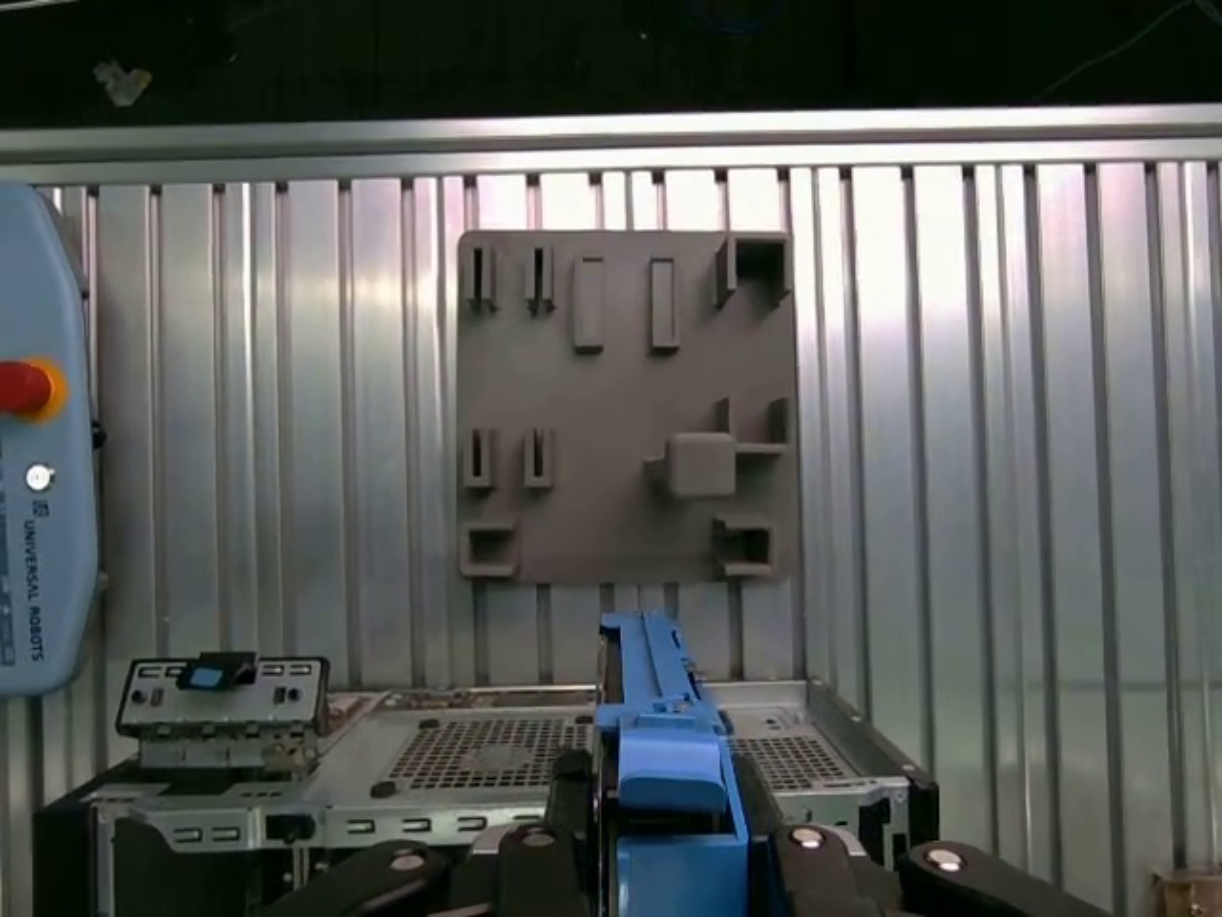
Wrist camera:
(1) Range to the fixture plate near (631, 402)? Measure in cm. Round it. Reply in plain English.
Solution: It's 46cm away.
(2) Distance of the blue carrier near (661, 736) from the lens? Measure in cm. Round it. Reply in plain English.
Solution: 13cm.
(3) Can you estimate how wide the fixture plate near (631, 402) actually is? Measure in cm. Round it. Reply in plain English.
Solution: Around 20cm, I'd say.
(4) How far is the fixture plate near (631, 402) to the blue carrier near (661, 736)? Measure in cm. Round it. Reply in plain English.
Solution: That's roughly 34cm.
